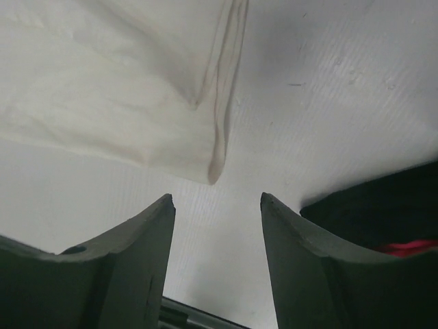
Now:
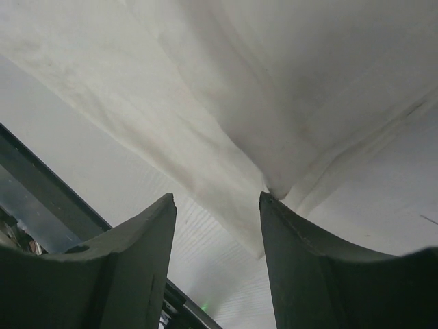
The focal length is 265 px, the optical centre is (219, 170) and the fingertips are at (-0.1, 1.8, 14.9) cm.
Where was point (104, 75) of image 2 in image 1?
[41, 96]
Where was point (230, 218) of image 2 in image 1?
[177, 163]
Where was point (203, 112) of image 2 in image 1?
[125, 85]
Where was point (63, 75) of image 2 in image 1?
[4, 115]
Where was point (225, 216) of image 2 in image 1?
[173, 164]
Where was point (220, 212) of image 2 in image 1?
[168, 163]
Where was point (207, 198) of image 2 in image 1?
[155, 160]
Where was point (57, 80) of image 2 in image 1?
[1, 122]
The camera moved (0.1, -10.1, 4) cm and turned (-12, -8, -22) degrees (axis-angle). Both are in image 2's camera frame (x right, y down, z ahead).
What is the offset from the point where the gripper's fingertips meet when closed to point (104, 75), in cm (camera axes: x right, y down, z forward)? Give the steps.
In image 1: (41, 96)
Lens distortion: small
Without the rotation = (41, 96) rotated by (12, 8, 22) degrees = (125, -18)
Disparity in y = -18 − 75 = -93 px
Pixels from centre = -18 − 170 = -188 px
Depth = (focal length × move down − pixels from centre × move ahead) / disparity = (265 × (-10.1) − (-188) × 4) / (-93) = (-2676.5 − (-752)) / (-93) = -1924.5 / (-93) = 20.7 cm
Right of the camera = (x − centre x) × depth / focal length = (104 − 219) × 20.7 / 265 = -9.0 cm
Down from the camera = (y − centre y) × depth / focal length = (75 − 170) × 20.7 / 265 = -7.4 cm
Offset = (right, down, depth) − fingertips = (-9.0, -7.4, 20.7) − (-0.1, 1.8, 14.9) = (-8.9, -9.2, 5.8) cm
Between the fingers? no
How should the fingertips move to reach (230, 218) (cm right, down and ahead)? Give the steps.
In image 1: (177, 163)
Lens distortion: small
Without the rotation = (177, 163) rotated by (12, 8, 22) degrees = (229, 99)
Disparity in y = 99 − 218 = -119 px
Pixels from centre = 99 − 170 = -71 px
Depth = (focal length × move down − pixels from centre × move ahead) / disparity = (265 × (-10.1) − (-71) × 4) / (-119) = (-2676.5 − (-284)) / (-119) = -2392.5 / (-119) = 20.1 cm
Right of the camera = (x − centre x) × depth / focal length = (230 − 219) × 20.1 / 265 = 0.8 cm
Down from the camera = (y − centre y) × depth / focal length = (218 − 170) × 20.1 / 265 = 3.6 cm
Offset = (right, down, depth) − fingertips = (0.8, 3.6, 20.1) − (-0.1, 1.8, 14.9) = (0.9, 1.8, 5.2) cm
Between the fingers? no
